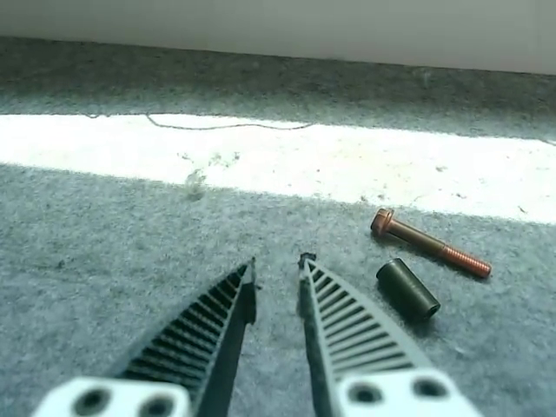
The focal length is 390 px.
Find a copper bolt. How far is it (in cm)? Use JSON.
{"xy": [383, 225], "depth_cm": 25.1}
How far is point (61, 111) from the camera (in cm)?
34.6
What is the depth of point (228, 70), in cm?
40.8
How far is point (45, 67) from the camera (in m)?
0.399
